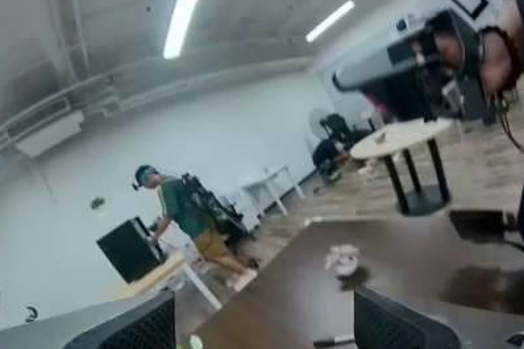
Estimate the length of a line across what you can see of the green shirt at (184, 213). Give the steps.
Real size ~ 60.7 cm
Edge pixels: (163, 184), (199, 234)
Apparent size = sqrt((199 - 163)**2 + (234 - 184)**2) = 62 px
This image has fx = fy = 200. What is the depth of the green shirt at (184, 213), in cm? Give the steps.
Distance from the camera = focal length * real size / apparent size = 200 * 60.7 / 62 = 195.8 cm
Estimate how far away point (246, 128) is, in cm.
397.3
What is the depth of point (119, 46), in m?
2.105
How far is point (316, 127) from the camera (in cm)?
451.0
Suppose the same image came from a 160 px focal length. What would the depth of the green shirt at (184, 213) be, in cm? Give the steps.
Distance from the camera = focal length * real size / apparent size = 160 * 60.7 / 62 = 156.6 cm
